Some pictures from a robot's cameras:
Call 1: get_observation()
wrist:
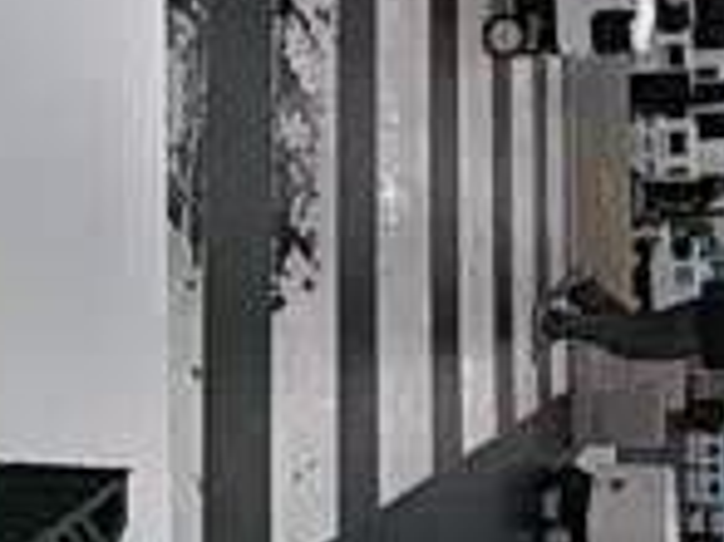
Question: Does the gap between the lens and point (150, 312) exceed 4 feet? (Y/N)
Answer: N

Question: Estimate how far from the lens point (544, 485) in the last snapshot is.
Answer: 18.5 feet

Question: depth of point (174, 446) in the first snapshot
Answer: 7.2 feet

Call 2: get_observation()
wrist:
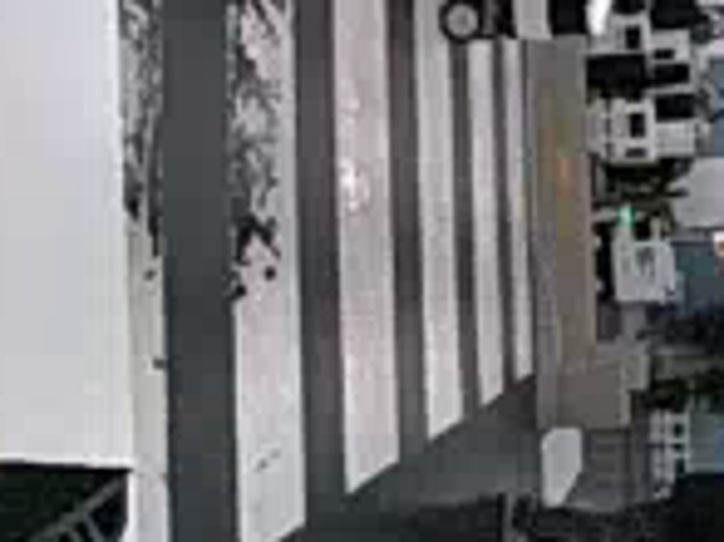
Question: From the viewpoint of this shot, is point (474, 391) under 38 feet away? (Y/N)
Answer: Y

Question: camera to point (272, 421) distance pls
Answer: 9.2 feet

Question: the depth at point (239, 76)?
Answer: 8.7 feet

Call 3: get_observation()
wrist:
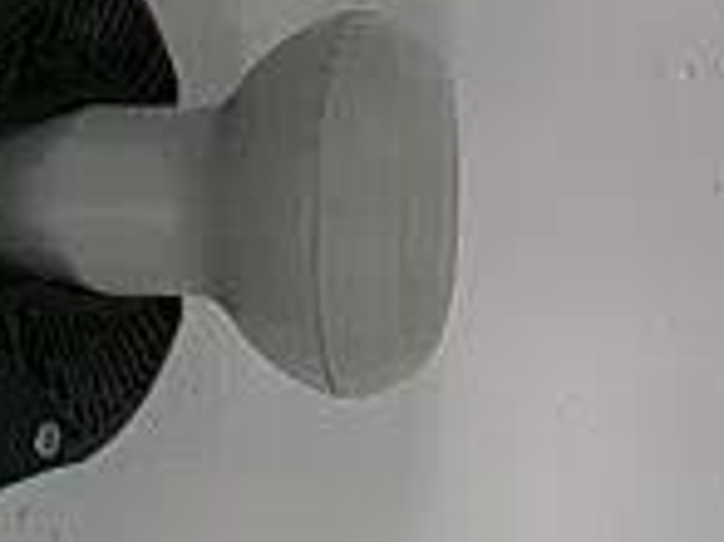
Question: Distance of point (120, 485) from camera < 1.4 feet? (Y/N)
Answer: Y

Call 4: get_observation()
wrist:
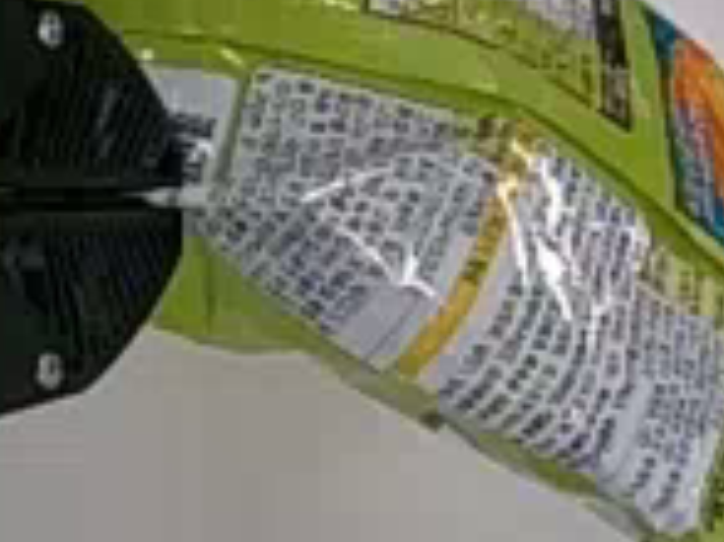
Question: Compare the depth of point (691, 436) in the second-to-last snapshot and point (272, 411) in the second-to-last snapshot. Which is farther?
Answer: Point (691, 436) in the second-to-last snapshot

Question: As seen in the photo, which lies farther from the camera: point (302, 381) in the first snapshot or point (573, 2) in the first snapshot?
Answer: Point (573, 2) in the first snapshot

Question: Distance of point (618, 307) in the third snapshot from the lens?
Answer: 1.0 feet

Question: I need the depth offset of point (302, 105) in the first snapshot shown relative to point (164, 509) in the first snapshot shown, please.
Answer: 6.8 feet

